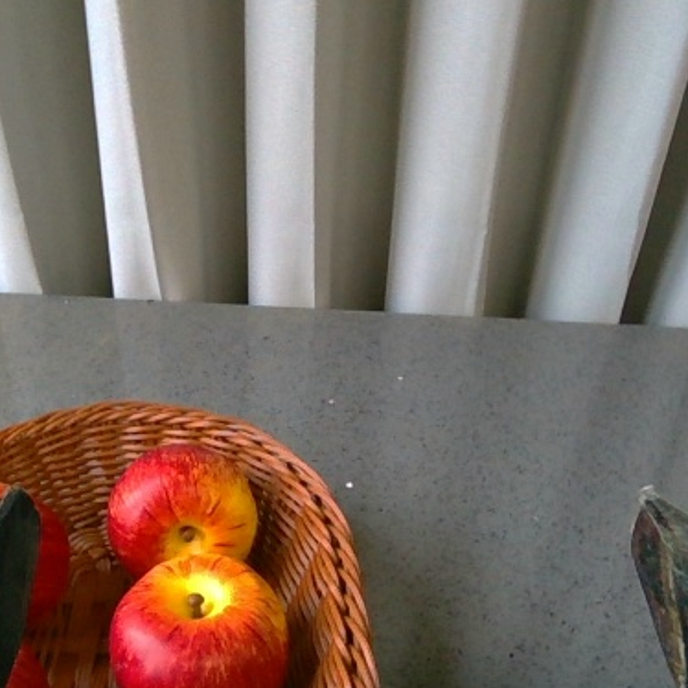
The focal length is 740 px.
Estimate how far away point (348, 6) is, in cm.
56.5
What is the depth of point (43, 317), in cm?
68.6
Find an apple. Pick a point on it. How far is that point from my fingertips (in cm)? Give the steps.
Where the fingertips would meet: pixel (326, 517), depth ≈ 10.2 cm
Apple: pixel (199, 628), depth ≈ 27.3 cm
Ahead = object depth − fingertip depth = 27.3 − 10.2 = 17.1 cm
Right of the fingertips ≈ -3.2 cm
Down from the fingertips ≈ 7.8 cm
Total distance = √(ahead² + right² + down²) = √(17.1² + (-3.2)² + 7.8²) = 19.1 cm
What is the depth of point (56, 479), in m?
0.419
